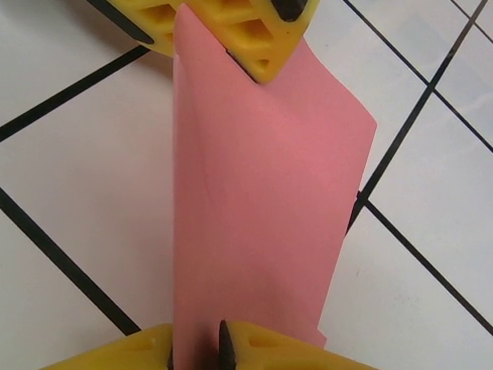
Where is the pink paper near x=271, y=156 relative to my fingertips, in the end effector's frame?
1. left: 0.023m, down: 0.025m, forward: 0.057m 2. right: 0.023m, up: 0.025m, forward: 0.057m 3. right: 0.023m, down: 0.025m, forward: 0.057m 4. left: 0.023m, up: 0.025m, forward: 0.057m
2
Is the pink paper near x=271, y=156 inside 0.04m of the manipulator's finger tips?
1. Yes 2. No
2
